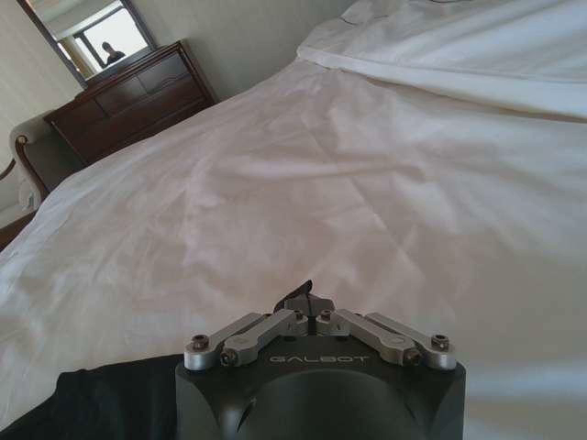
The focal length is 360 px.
greater camera distance (the point at (194, 69), the point at (481, 379)) ... the point at (194, 69)
camera range to the point at (66, 156) ... 298.1 cm
the point at (488, 290) depth from viewpoint ... 25.6 cm
the point at (428, 47) camera distance ... 53.4 cm
